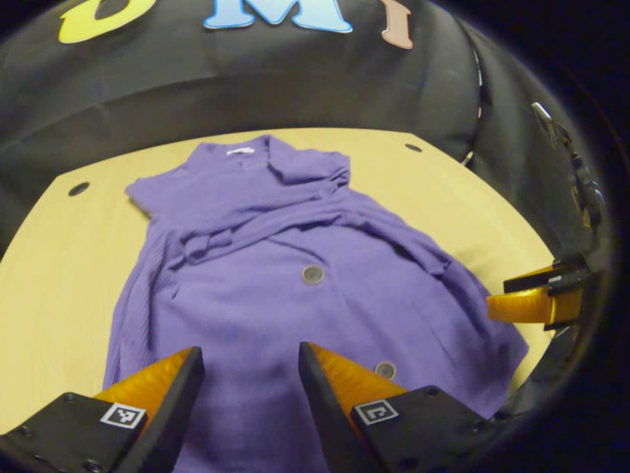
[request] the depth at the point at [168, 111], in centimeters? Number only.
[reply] 44.3
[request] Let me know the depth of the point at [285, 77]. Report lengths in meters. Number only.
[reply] 0.487
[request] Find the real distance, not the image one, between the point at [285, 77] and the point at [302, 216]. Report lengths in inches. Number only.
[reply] 18.8
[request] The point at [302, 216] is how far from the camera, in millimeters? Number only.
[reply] 284
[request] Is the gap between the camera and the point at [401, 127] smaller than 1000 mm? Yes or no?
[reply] Yes.
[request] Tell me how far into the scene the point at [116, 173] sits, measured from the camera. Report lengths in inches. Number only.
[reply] 14.8
